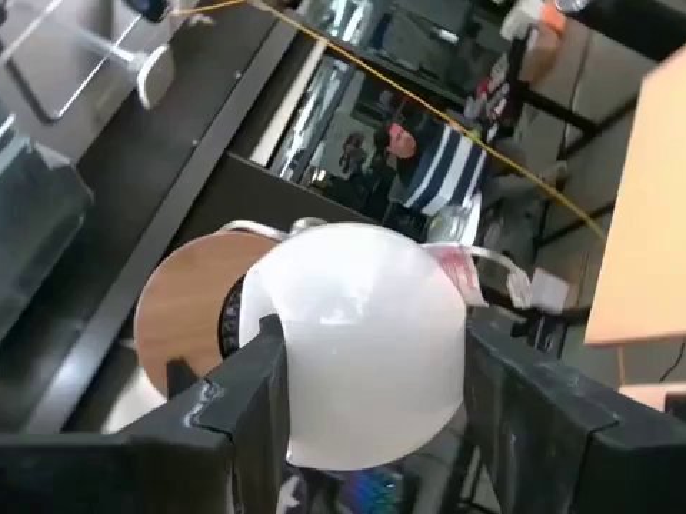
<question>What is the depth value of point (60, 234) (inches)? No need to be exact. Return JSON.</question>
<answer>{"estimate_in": 107}</answer>
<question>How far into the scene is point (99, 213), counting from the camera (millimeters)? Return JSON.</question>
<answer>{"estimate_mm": 3157}</answer>
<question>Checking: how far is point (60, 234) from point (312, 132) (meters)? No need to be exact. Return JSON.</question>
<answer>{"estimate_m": 1.92}</answer>
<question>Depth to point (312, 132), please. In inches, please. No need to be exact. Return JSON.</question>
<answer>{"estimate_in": 144}</answer>
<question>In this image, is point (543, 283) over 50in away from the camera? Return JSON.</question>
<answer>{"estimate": true}</answer>
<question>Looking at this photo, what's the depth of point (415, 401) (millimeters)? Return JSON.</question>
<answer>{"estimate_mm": 98}</answer>
